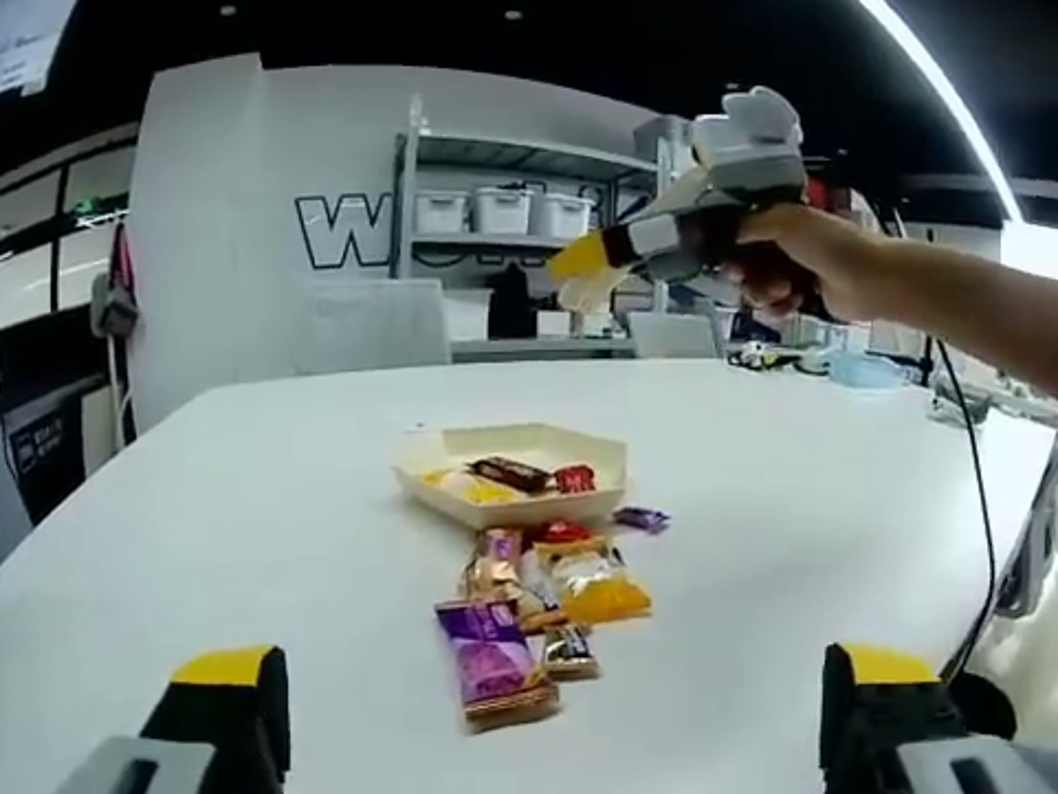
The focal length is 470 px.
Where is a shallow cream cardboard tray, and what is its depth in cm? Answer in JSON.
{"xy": [546, 447], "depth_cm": 50.8}
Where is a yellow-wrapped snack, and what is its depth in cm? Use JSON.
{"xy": [594, 586], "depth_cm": 25.7}
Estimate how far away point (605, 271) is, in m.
0.29
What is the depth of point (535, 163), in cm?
247.0
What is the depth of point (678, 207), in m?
0.28
